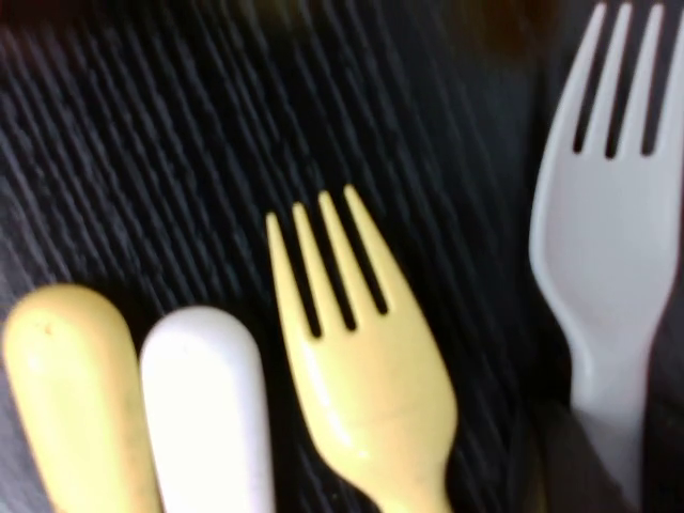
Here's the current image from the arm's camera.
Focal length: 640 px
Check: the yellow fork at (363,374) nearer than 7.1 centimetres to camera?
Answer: no
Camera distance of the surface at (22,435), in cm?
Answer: 12.1 centimetres
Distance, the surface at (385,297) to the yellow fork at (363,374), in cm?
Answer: 1.4 centimetres
